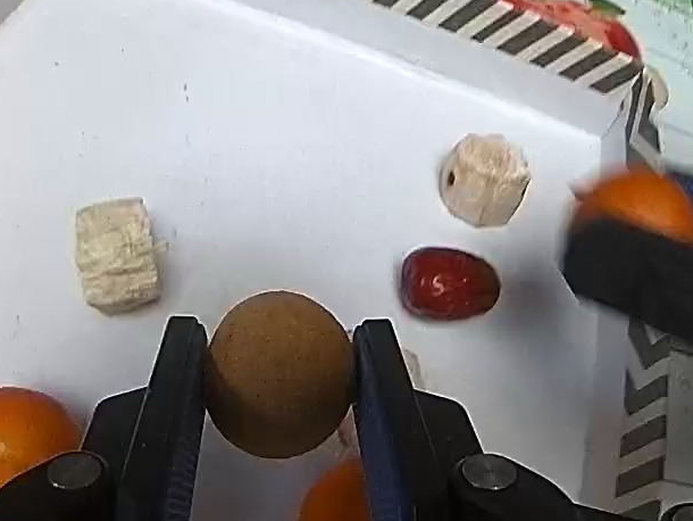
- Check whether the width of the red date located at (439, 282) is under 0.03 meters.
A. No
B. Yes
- B
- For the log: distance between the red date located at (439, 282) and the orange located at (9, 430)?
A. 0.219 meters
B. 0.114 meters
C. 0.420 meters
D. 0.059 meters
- B
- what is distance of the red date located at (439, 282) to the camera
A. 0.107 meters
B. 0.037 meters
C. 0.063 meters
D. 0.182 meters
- D
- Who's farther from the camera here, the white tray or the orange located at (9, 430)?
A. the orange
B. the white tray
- B
